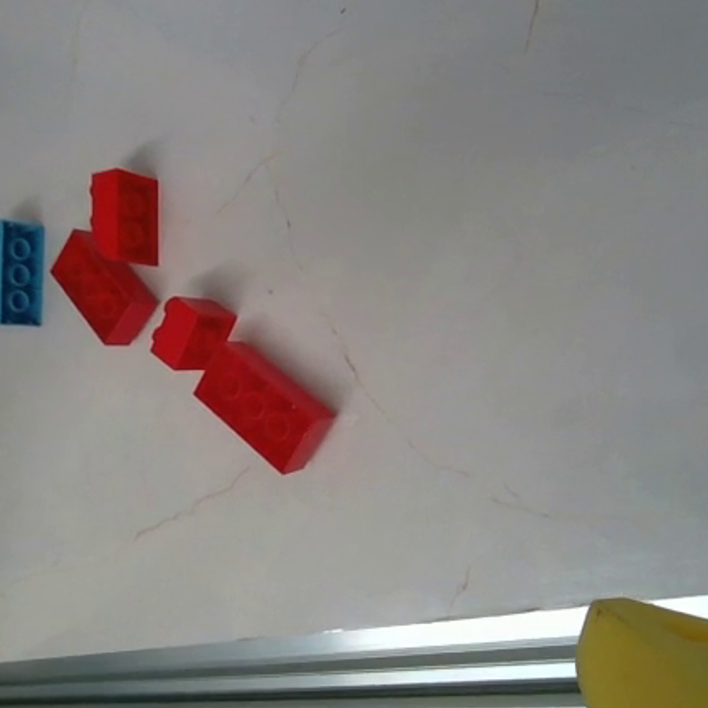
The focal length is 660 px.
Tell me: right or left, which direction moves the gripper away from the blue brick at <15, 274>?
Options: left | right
right
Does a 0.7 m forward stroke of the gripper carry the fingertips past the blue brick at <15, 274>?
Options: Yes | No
Yes
